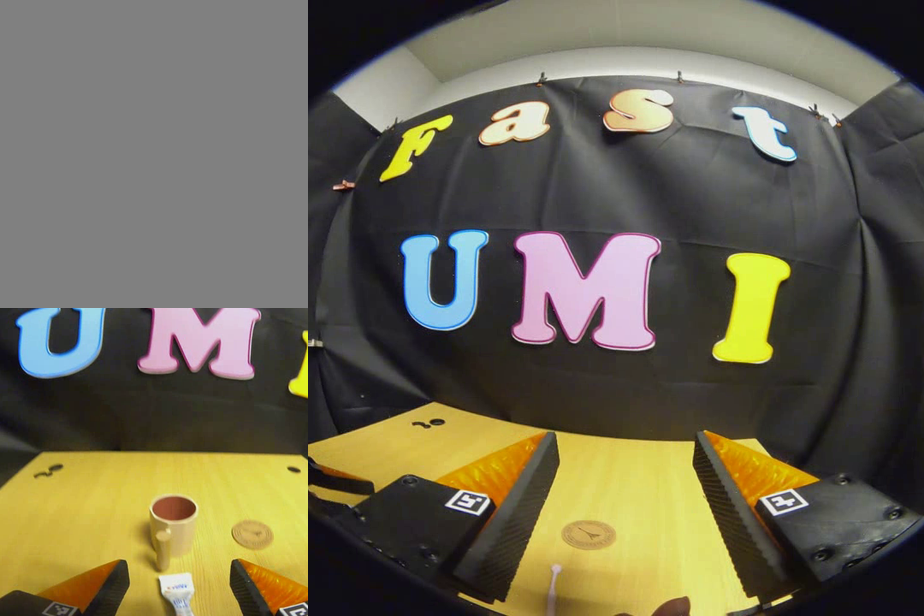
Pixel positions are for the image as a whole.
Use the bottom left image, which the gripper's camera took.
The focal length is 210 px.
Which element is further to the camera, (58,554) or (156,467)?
(156,467)

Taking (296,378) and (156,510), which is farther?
(296,378)

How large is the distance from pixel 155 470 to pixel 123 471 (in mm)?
99

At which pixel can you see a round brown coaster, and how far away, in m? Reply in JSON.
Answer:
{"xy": [252, 534], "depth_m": 0.359}

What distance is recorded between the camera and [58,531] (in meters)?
0.378

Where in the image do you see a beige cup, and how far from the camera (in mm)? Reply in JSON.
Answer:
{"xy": [174, 523], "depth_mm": 283}

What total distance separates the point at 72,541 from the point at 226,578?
0.294 metres

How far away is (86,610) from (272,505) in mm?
512

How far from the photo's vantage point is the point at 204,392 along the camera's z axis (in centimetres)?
59.8

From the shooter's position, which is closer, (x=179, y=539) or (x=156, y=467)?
(x=179, y=539)

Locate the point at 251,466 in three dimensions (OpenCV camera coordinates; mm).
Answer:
(342, 13, 664)

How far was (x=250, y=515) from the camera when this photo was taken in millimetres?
424

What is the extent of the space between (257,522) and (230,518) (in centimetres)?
6.3

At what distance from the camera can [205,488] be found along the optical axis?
53.8 centimetres

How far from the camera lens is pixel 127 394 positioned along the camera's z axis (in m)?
0.615

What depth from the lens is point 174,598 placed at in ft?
0.750

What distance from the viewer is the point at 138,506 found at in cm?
46.9

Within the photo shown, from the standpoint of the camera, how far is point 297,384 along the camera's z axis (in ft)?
1.777

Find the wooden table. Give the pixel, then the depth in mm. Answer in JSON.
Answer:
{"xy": [60, 520], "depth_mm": 413}

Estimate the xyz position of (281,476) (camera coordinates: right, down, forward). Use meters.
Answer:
(0.427, 0.050, 0.593)
